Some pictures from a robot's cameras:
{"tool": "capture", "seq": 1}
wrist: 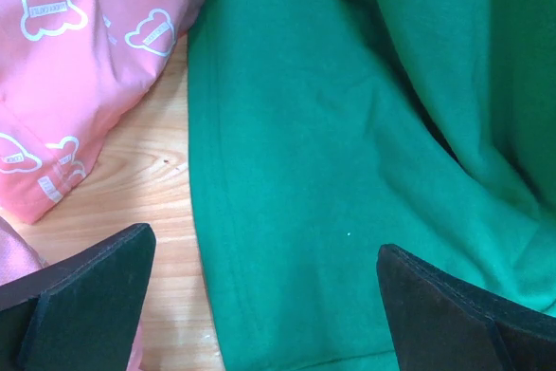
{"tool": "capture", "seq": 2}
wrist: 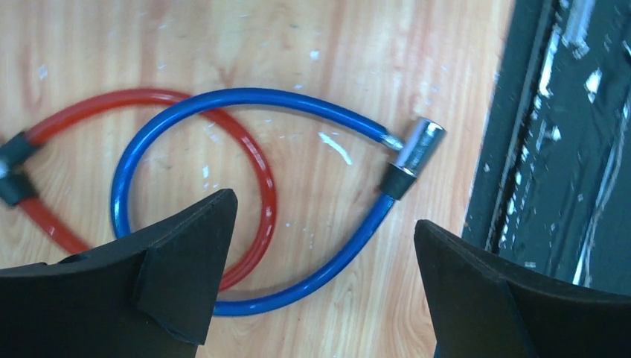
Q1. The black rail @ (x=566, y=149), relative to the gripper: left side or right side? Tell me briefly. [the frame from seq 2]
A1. Confirmed: right.

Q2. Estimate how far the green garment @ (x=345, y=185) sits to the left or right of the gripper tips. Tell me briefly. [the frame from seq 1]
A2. 1.8 inches to the right, roughly.

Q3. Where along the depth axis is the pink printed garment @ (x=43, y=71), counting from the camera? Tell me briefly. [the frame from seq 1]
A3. 7.4 inches, roughly.

